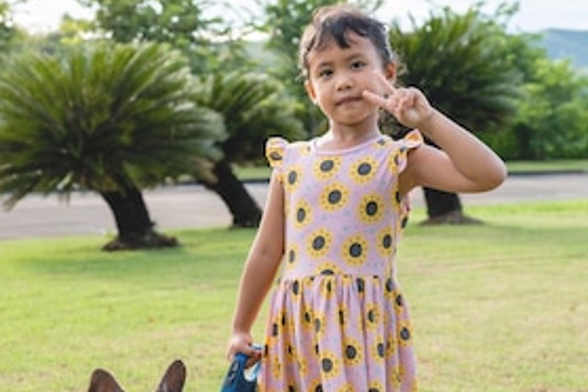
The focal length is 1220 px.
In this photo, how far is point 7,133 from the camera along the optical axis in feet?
44.7

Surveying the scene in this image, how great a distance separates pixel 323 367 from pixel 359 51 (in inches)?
36.0

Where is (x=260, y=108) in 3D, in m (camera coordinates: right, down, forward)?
(-0.45, -1.15, 16.21)

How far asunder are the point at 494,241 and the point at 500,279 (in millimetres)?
3742

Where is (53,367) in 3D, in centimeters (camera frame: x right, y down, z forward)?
(-144, 103, 716)

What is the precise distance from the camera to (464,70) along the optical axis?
55.8 ft

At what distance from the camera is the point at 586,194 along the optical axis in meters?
28.0

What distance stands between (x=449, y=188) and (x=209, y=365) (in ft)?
13.7

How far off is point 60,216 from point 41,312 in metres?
11.4

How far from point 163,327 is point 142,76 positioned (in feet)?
19.6

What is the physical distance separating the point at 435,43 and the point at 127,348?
33.7ft

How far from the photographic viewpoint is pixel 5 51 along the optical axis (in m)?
33.9

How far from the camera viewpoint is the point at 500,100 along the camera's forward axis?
673 inches

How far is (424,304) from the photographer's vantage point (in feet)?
32.0

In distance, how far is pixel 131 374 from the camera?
7.02 metres

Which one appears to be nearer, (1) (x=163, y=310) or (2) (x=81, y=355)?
(2) (x=81, y=355)

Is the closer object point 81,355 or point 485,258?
point 81,355

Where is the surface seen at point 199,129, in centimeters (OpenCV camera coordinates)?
(-111, -77, 1422)

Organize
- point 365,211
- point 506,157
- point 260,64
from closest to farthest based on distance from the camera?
point 365,211 → point 260,64 → point 506,157

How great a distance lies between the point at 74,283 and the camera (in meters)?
11.1

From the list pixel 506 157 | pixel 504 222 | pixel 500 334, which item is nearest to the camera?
pixel 500 334

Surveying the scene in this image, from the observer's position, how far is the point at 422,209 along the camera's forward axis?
2179 cm

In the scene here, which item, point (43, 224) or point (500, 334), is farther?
point (43, 224)
